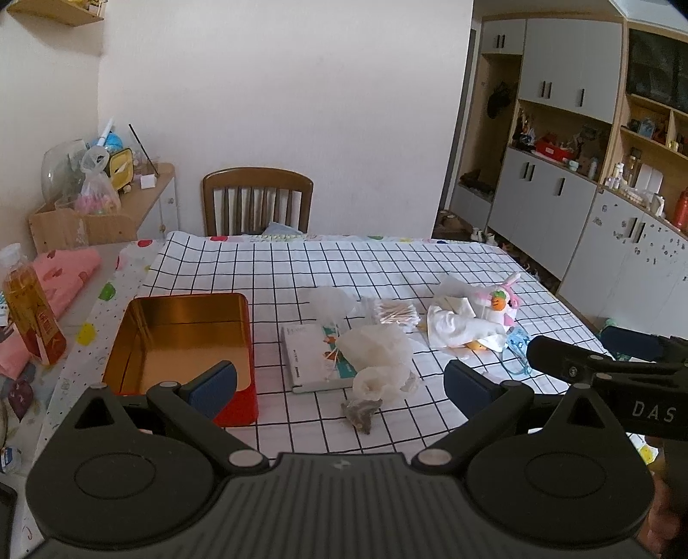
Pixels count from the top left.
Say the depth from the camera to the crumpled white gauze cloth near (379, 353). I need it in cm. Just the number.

39.5

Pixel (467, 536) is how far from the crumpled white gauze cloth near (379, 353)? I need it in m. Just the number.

0.365

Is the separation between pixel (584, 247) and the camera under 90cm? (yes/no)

no

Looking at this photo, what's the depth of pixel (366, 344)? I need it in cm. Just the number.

41.0

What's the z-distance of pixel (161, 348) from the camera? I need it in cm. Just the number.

42.8

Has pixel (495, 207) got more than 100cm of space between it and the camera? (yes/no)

yes

